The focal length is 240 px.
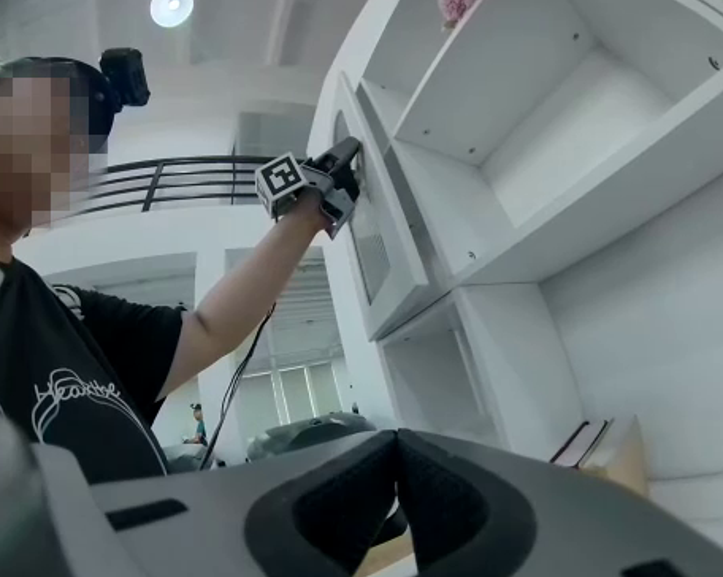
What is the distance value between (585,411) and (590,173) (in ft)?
1.296

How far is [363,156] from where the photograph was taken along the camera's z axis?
1.311 ft

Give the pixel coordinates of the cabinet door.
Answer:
[382, 224]

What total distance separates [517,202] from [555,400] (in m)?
0.383

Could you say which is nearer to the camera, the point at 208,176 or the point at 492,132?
the point at 492,132

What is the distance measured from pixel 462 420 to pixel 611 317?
388 mm

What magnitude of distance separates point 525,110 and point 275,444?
115.0cm

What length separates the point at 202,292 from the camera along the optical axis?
1.534 metres

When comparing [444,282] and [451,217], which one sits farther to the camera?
[451,217]

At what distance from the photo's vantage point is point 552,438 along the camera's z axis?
23.7cm

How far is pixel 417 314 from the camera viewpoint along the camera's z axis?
0.385 meters

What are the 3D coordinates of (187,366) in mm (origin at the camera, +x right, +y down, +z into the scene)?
(-266, 111, 317)

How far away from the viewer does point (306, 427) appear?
0.749m

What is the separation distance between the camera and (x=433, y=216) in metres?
0.342

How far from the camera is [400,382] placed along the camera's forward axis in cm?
48.3

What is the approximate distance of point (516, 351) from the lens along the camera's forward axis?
28.1cm

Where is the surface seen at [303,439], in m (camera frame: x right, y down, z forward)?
(-0.206, 0.498, 0.707)

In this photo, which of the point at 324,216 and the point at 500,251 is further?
the point at 324,216
